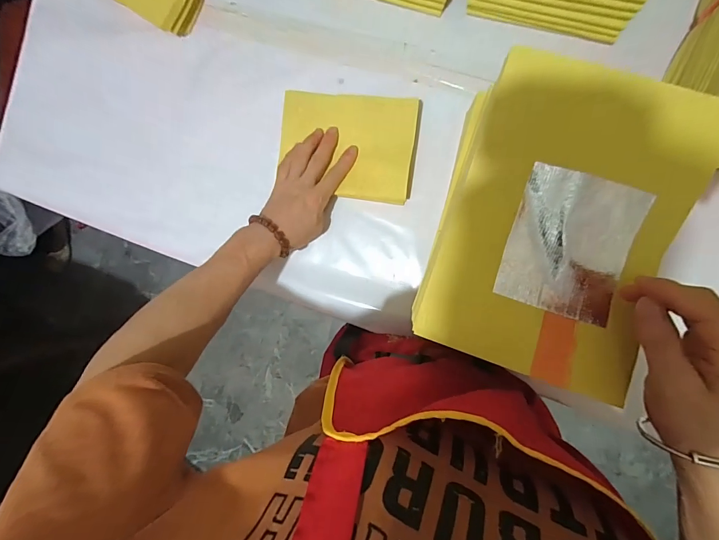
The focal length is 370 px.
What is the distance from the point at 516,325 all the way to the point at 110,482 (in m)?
0.274

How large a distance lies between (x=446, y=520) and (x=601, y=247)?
0.735ft

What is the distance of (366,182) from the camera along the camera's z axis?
1.430 feet

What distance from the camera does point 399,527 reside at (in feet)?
0.539

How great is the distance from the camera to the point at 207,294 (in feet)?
1.155

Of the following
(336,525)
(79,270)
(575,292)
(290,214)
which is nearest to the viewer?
(336,525)

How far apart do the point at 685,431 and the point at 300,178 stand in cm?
39.1

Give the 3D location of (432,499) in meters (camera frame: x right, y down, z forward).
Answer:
(0.035, 0.110, 0.177)

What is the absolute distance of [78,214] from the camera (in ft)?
1.742

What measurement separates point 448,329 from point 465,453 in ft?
0.308

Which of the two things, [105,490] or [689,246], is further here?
[689,246]

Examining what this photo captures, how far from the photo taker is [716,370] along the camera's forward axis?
21.1cm

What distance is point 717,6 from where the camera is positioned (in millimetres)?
346

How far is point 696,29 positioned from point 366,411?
492 mm

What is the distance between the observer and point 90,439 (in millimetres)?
223

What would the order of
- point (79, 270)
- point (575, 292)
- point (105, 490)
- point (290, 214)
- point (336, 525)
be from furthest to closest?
point (79, 270) → point (290, 214) → point (575, 292) → point (105, 490) → point (336, 525)

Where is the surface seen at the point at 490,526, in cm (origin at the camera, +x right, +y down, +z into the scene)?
(6.2, 12.1, 17.4)

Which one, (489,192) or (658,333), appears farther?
(489,192)

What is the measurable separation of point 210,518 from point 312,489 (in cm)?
5.6

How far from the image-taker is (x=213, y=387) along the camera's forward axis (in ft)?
4.922

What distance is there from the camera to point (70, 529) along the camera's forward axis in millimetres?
172

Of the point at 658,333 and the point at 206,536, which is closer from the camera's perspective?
the point at 206,536

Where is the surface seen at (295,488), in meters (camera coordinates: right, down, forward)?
(-0.032, 0.109, 0.183)
